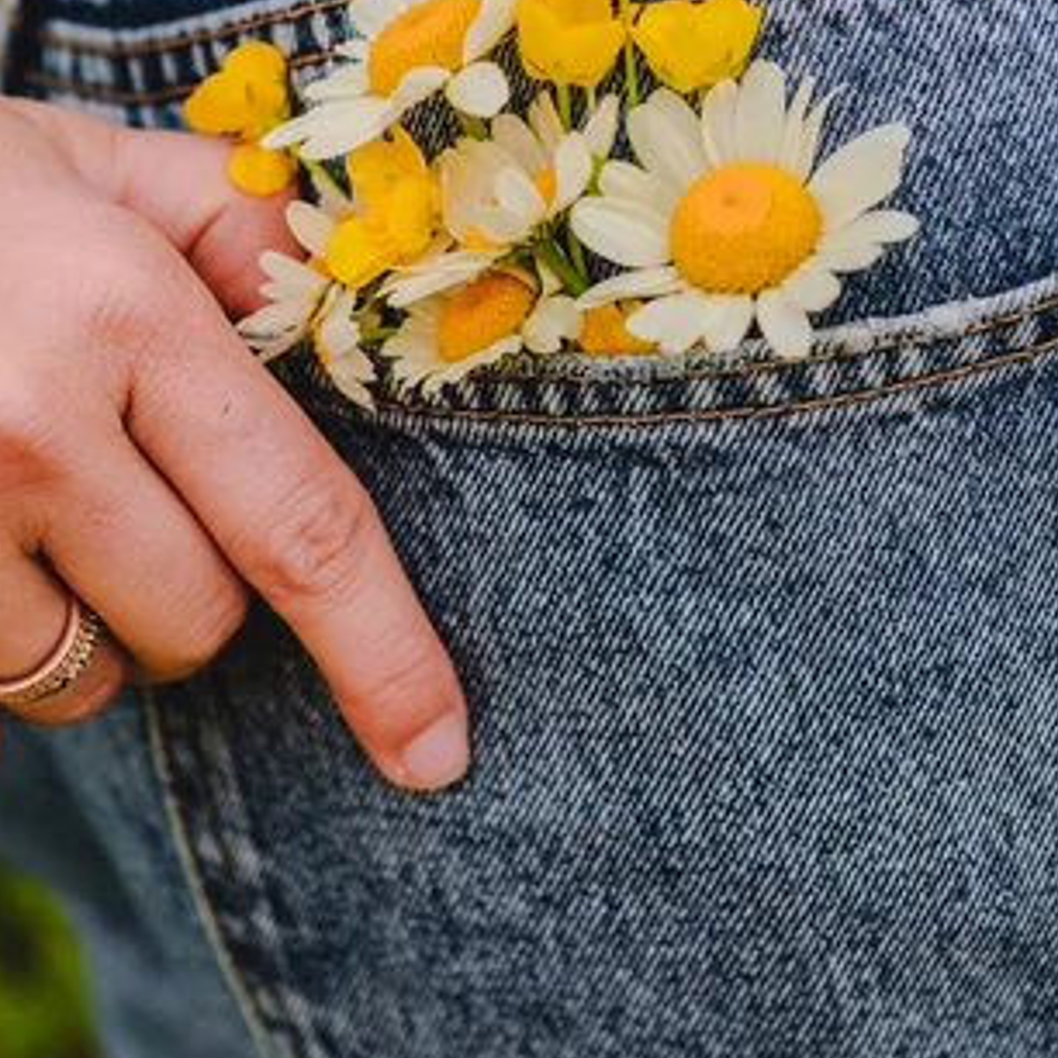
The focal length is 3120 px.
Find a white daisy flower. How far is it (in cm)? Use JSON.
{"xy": [738, 216], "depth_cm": 39.9}
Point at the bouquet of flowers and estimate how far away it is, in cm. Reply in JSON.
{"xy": [548, 178], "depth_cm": 41.2}
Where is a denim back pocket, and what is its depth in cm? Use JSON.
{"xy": [772, 786], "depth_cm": 42.6}
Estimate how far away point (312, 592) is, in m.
0.431
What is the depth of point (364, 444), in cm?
43.7
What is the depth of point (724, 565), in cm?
41.7
